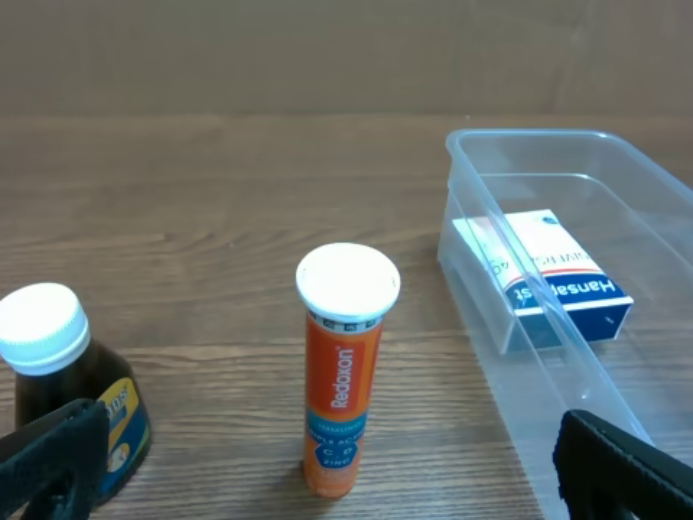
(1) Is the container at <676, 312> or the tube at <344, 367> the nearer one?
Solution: The nearer one is the tube.
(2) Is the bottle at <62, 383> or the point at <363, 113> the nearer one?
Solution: The nearer one is the bottle at <62, 383>.
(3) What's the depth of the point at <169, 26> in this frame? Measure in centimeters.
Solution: The camera is 51 cm from the point at <169, 26>.
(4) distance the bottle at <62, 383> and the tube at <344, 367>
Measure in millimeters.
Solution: Approximately 109 mm.
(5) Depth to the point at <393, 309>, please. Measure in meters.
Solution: Roughly 0.33 m.
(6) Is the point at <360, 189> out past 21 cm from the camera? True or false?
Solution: true
